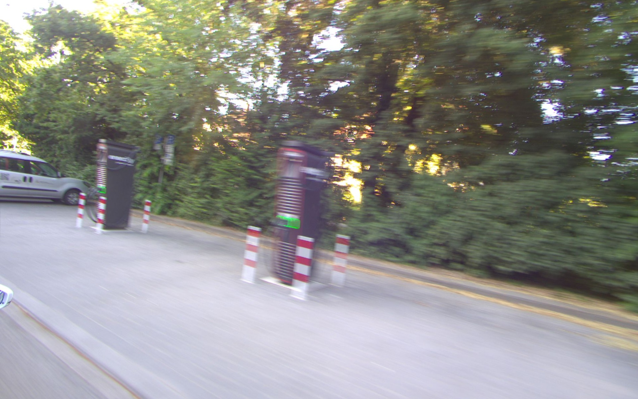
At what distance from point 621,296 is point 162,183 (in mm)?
14845

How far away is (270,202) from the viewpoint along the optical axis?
1071 centimetres

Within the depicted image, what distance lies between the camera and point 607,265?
6.40 metres

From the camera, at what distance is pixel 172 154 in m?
13.3

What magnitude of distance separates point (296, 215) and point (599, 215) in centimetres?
600

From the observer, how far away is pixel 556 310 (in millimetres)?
5949

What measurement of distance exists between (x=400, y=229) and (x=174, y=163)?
9810 mm

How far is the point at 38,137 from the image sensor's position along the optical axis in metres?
19.9

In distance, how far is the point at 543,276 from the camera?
7484mm

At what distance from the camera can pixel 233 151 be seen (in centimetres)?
1118

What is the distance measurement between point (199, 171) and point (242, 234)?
3.63m

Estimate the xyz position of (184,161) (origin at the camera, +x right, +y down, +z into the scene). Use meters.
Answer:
(-5.60, -1.88, 13.51)

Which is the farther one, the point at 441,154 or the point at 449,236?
the point at 441,154

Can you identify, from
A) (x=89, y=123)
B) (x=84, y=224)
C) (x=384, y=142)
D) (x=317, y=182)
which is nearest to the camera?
(x=317, y=182)

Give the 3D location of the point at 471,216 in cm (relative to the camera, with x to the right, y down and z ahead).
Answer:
(344, 19, 748)

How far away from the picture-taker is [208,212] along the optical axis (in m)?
12.5

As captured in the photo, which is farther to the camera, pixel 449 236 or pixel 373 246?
pixel 373 246

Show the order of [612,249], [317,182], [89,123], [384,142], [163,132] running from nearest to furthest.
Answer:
[317,182], [612,249], [384,142], [163,132], [89,123]

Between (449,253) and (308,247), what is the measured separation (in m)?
4.36

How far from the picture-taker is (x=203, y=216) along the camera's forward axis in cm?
1258

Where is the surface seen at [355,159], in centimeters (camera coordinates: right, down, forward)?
(101, -134, 937)

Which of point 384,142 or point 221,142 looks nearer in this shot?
point 384,142

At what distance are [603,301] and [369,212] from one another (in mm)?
5413
